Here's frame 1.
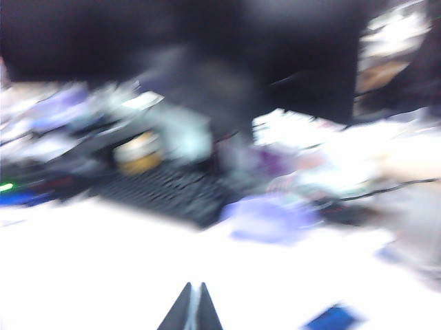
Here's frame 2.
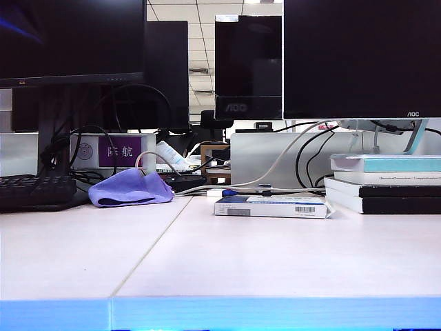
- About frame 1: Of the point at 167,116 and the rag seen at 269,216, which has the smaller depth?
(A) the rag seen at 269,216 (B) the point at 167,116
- A
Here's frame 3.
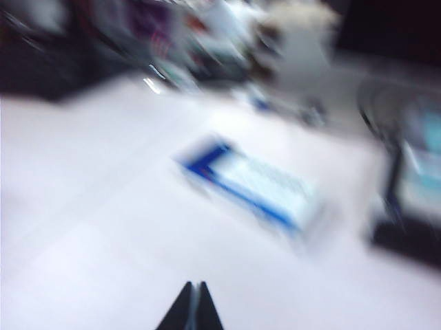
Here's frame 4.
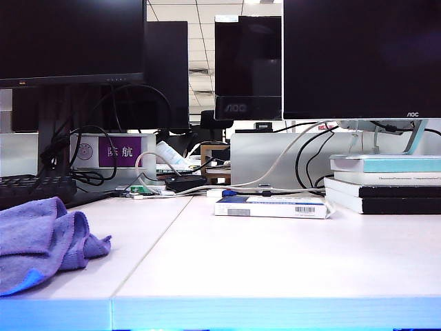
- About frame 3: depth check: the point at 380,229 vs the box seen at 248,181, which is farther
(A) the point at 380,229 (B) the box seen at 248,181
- B
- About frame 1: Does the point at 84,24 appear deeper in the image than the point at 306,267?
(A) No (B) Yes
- B
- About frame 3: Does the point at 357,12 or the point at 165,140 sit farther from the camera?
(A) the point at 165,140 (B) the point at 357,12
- A
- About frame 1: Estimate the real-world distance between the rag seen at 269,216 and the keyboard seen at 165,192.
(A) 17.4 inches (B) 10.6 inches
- B
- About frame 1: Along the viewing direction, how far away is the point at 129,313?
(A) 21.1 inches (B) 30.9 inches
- A
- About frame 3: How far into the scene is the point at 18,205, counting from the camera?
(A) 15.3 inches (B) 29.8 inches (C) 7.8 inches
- A
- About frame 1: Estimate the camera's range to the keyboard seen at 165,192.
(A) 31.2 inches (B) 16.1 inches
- A
